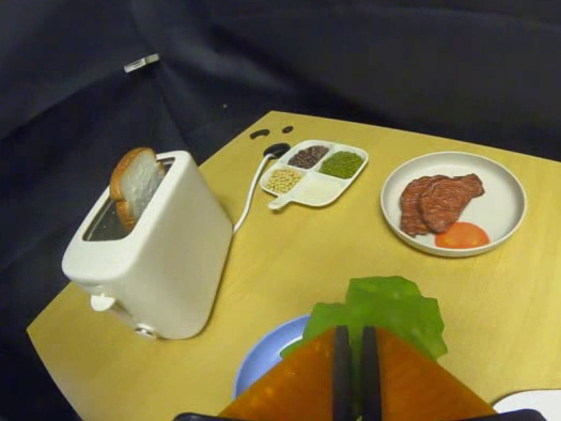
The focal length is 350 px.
Depth reading at the pale blue plate at <266, 353>?
A: 8.3 centimeters
B: 16.4 centimeters
C: 4.2 centimeters
D: 32.4 centimeters

D

What is the depth value of the round white plate at <499, 202>?
A: 40.4 centimeters
B: 21.3 centimeters

A

Guess how far the surface at <135, 112> is from the lens.
A: 251.8 centimeters
B: 49.9 centimeters
C: 85.6 centimeters
D: 146.8 centimeters

C

